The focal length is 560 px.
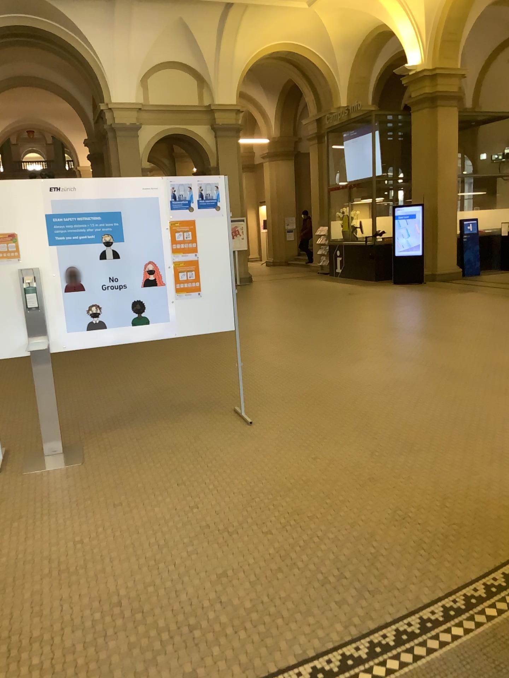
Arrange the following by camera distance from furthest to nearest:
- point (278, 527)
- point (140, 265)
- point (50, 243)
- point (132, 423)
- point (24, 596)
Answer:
point (132, 423)
point (140, 265)
point (50, 243)
point (278, 527)
point (24, 596)

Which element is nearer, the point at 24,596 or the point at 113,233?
the point at 24,596

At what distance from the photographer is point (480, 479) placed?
326 centimetres

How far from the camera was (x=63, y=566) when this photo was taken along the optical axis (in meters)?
2.64

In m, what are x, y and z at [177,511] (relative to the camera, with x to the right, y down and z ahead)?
(-0.42, 0.99, 3.10)

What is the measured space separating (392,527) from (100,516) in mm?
1558

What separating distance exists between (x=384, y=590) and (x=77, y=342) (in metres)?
2.64

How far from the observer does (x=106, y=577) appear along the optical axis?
8.33 feet

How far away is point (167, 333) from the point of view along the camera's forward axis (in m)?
4.25

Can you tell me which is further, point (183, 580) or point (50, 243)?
point (50, 243)

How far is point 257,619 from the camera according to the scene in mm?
2211

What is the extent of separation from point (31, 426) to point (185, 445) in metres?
1.22

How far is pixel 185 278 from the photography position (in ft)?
14.1

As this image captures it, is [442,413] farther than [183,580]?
Yes

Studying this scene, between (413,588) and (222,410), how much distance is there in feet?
8.35

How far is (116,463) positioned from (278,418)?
1309 millimetres

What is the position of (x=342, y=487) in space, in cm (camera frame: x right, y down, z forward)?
(52, 91, 328)

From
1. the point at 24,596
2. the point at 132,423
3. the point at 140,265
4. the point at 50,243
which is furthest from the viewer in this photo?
the point at 132,423

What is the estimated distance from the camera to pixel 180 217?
4207 millimetres

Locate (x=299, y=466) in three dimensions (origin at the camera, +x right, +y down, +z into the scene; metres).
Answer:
(0.29, 0.86, 3.60)

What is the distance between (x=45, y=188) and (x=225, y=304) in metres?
1.54

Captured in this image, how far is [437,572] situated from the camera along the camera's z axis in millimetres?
2441

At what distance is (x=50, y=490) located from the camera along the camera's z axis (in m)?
3.46
